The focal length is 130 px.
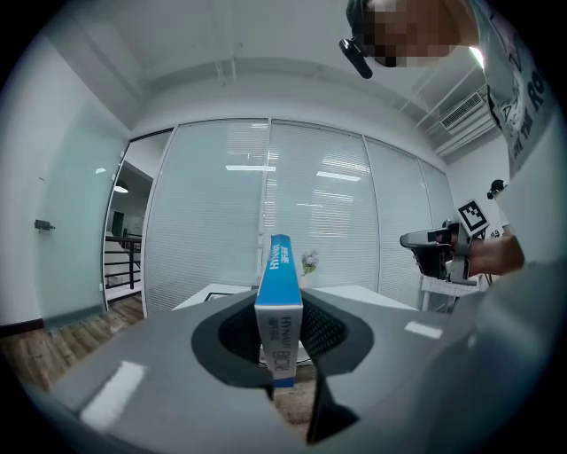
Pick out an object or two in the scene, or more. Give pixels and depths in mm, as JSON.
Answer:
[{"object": "carton", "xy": [278, 301], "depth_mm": 78}]

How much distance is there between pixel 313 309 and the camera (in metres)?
0.077

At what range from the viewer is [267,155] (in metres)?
1.149

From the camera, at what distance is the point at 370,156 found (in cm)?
123.6

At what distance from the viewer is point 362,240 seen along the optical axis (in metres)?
1.065

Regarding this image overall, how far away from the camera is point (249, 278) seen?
3.142 feet

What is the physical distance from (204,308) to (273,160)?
4.131 feet

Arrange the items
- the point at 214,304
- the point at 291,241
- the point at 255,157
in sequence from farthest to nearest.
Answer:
the point at 255,157 → the point at 291,241 → the point at 214,304

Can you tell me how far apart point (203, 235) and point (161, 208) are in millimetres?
536

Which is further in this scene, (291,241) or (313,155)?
(313,155)

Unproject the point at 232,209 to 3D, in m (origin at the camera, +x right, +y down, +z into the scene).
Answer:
(-0.393, -0.127, 1.039)

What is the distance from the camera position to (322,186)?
3.697ft

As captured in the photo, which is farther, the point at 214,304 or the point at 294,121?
the point at 294,121

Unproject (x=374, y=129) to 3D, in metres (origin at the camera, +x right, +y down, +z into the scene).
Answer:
(1.249, -1.282, 1.342)

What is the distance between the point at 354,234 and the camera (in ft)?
3.507

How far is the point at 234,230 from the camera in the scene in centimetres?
101.2

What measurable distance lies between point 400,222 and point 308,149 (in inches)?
47.57

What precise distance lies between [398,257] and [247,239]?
144.0cm
